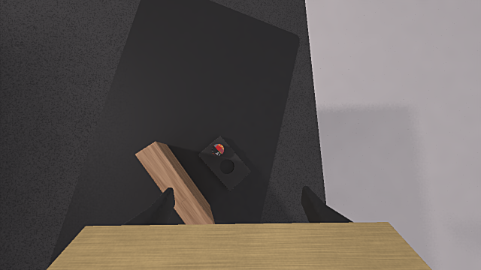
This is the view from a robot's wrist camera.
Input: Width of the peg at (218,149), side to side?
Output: 0.7 inches
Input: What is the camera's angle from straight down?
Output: 14 degrees
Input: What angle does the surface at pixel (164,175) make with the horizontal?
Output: 0 degrees
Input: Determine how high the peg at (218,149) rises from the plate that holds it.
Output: 0.5 inches
